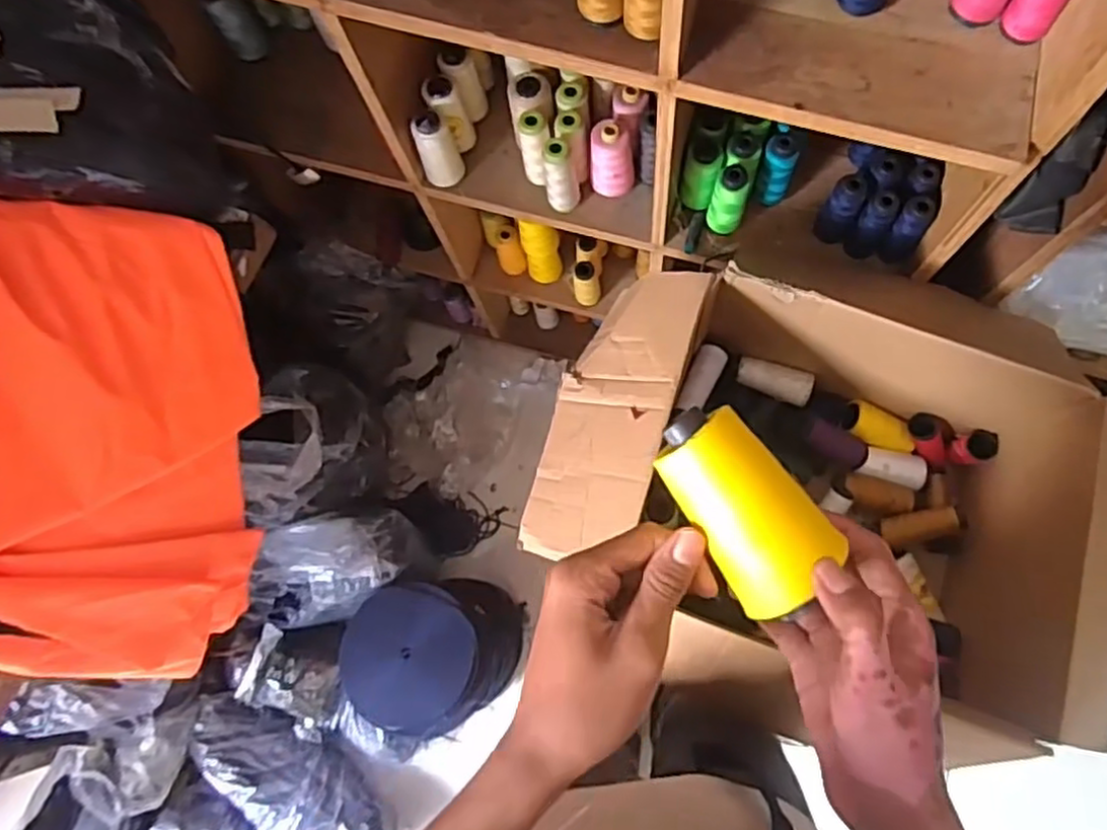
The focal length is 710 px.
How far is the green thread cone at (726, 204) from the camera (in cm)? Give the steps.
Endpoints: (740, 164), (718, 236)
Real span ≈ 9.7 cm
Span in the image = sqrt((740 - 718)^2 + (236 - 164)^2) = 75 px
Distance from the camera = focal length * real span / span in the image = 710 * 9.7 / 75 = 91.8 cm
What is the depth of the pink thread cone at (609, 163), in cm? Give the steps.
Endpoints: (611, 118), (613, 199)
Real span ≈ 10.4 cm
Span in the image = sqrt((613 - 611)^2 + (199 - 118)^2) = 81 px
Distance from the camera = focal length * real span / span in the image = 710 * 10.4 / 81 = 91.2 cm
